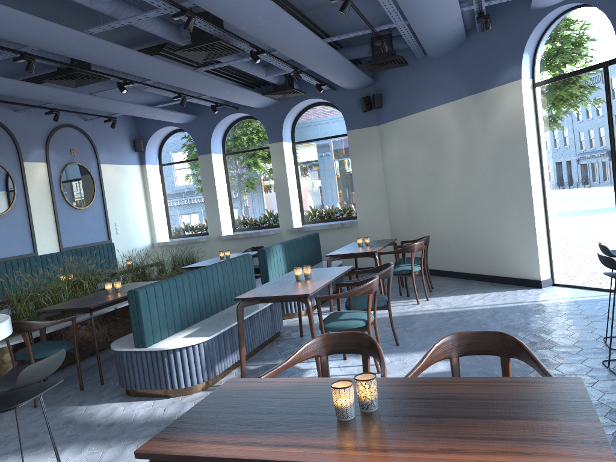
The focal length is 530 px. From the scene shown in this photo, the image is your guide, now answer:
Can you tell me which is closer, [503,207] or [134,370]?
[134,370]

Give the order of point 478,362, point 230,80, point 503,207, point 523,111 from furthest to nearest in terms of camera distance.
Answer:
point 230,80 → point 503,207 → point 523,111 → point 478,362

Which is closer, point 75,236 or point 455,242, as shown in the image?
point 455,242

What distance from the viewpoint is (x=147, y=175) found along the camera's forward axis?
11477mm

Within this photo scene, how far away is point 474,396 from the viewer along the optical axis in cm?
189

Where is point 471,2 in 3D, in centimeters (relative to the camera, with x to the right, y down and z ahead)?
(196, -275, 640)

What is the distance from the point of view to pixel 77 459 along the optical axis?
11.6 ft

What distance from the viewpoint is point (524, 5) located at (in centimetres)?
653

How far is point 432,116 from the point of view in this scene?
835cm

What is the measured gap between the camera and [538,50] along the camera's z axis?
6685 mm

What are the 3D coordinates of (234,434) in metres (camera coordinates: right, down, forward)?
(-0.25, 0.70, 1.82)

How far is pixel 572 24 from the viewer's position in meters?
6.23

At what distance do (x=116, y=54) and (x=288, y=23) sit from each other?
1.99m

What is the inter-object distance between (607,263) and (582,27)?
3592 millimetres

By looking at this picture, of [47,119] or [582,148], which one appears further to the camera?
[47,119]

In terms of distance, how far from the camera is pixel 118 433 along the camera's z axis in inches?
153

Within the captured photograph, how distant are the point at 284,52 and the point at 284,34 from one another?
79cm

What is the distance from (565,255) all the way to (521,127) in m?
1.72

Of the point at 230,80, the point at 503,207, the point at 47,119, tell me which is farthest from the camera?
the point at 230,80

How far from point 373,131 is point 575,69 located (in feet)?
13.2

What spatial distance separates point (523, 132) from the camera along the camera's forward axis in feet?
22.3

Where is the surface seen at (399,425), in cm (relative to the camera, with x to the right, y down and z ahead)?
(30, 63, 173)

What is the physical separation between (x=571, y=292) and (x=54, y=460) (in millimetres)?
5754
